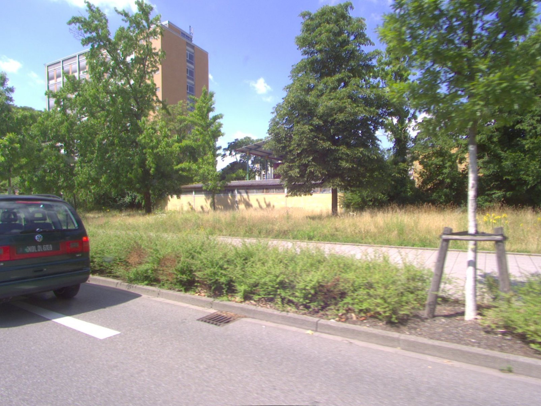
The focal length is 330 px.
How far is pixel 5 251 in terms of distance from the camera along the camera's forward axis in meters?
4.76

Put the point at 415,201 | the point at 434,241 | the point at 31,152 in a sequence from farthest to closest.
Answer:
the point at 415,201
the point at 31,152
the point at 434,241

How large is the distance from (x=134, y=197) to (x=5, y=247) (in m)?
34.4

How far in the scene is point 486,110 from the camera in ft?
11.7

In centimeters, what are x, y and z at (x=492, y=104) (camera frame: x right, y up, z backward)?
(240, 102, -357)

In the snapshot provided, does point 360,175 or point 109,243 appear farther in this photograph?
point 360,175

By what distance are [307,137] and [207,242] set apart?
31.9 ft

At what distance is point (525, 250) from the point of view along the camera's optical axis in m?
8.47

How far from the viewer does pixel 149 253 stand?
262 inches

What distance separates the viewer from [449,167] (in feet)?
61.4

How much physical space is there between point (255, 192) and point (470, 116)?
89.8ft

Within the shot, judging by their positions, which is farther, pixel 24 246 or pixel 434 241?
pixel 434 241

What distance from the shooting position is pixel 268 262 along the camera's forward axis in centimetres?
539

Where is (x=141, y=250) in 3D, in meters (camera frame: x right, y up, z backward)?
(-2.69, -0.96, -6.97)

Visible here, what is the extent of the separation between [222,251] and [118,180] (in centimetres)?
1998

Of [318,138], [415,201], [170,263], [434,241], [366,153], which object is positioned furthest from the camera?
[415,201]

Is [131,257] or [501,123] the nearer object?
[501,123]

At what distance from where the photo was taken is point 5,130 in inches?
462

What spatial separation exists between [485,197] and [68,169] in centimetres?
2745

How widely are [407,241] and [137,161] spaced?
18546 millimetres

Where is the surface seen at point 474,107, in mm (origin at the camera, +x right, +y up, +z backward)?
(2250, 1015, -3636)

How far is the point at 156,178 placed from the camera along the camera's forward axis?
80.0 feet

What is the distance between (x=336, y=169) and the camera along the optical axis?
15792mm
